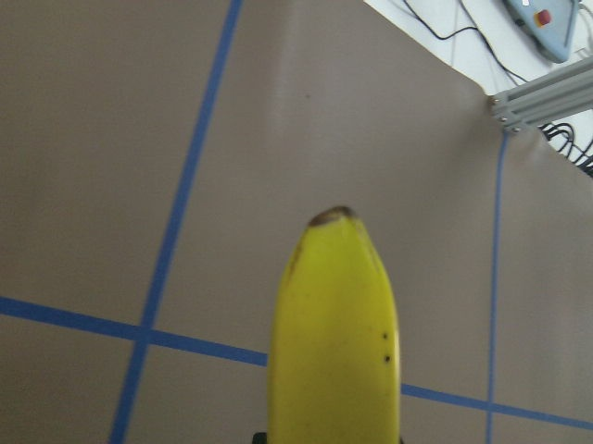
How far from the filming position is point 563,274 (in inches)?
21.31

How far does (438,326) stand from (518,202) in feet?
0.667

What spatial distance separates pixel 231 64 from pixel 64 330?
0.766 feet

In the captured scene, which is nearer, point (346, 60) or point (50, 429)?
point (50, 429)

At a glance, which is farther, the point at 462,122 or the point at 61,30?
the point at 462,122

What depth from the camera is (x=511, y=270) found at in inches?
19.32

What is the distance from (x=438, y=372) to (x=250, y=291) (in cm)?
21.1

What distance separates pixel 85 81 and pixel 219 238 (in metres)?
0.142

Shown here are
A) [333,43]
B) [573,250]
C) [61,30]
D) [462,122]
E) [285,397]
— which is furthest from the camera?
[573,250]

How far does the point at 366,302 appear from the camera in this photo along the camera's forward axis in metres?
0.110

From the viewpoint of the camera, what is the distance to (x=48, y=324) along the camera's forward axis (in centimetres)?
26.3

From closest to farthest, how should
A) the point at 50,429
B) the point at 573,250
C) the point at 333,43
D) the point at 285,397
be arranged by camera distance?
1. the point at 285,397
2. the point at 50,429
3. the point at 333,43
4. the point at 573,250

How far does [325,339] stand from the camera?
10.7 cm

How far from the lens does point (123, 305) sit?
0.938 feet

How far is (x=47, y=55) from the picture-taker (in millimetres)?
285

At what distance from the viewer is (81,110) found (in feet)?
0.954

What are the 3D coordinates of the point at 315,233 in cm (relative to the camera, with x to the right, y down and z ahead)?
(0.5, 0.3, 11.9)

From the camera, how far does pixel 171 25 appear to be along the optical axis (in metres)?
0.332

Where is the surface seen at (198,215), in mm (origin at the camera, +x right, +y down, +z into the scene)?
(-73, -7, 320)

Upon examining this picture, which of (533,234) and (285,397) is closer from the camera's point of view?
(285,397)

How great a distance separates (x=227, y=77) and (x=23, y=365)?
0.248 metres

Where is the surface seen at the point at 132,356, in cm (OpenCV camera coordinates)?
(-10.8, 8.8, 28.4)
